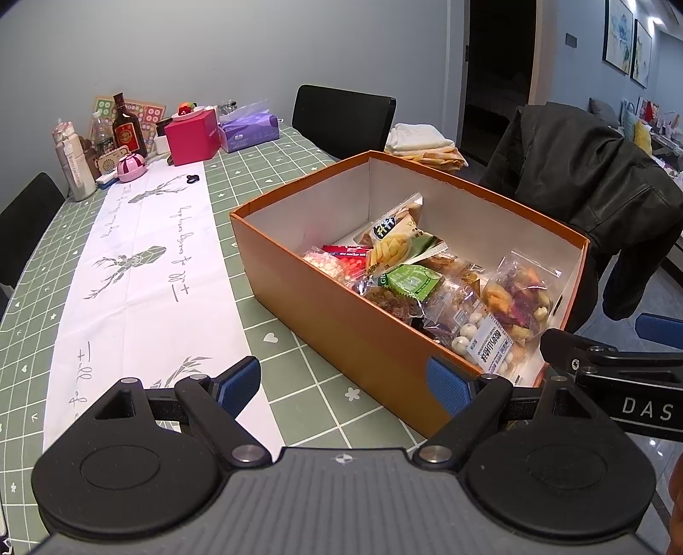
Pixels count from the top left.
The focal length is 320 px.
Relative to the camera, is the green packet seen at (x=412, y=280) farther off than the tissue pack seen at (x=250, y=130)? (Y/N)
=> N
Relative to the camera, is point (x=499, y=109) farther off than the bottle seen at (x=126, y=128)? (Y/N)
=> Y
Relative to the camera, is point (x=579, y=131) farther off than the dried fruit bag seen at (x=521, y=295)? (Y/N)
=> Y
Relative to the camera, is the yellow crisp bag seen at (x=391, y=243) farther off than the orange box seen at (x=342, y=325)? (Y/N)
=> Y
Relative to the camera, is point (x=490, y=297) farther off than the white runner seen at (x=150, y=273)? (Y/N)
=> N
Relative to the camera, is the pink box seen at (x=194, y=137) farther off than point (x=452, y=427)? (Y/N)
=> Y
